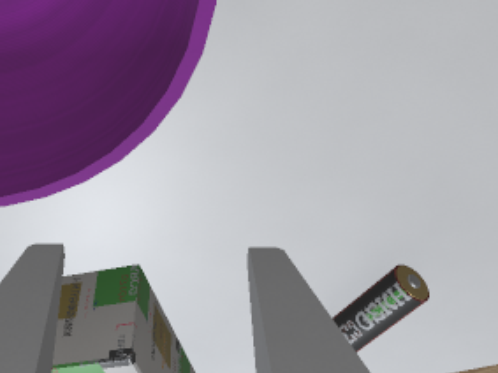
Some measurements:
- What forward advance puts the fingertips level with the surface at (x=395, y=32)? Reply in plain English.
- 56mm along the approach axis.
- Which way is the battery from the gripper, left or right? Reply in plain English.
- My answer: right.
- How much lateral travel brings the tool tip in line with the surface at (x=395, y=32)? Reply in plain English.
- It comes to 60mm to the right.
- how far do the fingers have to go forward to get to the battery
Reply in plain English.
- 42mm ahead.
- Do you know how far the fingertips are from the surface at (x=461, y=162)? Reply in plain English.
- Approximately 108mm.
